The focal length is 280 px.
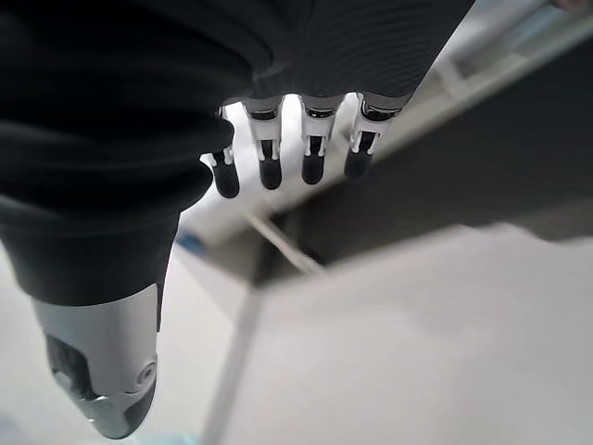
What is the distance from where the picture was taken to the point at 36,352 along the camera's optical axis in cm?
69.7

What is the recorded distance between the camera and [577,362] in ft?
1.757

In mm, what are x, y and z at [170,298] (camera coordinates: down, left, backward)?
(256, 417, -994)

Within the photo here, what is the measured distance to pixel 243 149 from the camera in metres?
0.865

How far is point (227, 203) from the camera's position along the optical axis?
96.0 cm

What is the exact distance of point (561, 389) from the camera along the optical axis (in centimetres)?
52.8

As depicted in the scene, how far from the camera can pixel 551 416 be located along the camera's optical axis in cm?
51.5

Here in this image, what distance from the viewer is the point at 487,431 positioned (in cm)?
56.3

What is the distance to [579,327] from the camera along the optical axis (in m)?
0.562

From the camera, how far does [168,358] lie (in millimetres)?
915
